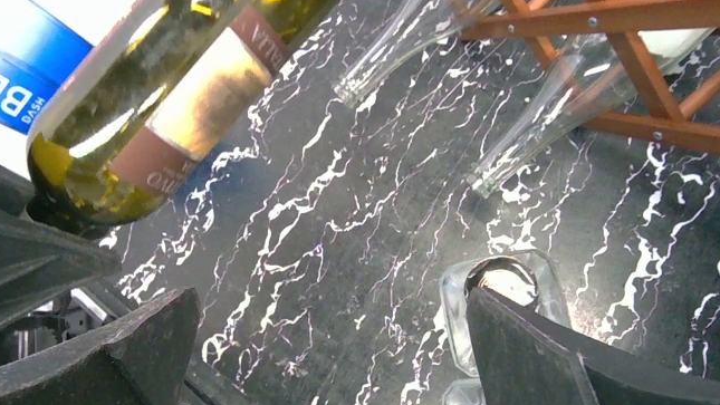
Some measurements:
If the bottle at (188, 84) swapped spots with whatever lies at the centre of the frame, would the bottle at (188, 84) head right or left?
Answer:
Right.
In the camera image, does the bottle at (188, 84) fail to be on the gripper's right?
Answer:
Yes.
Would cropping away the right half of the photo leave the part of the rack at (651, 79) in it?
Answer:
No.
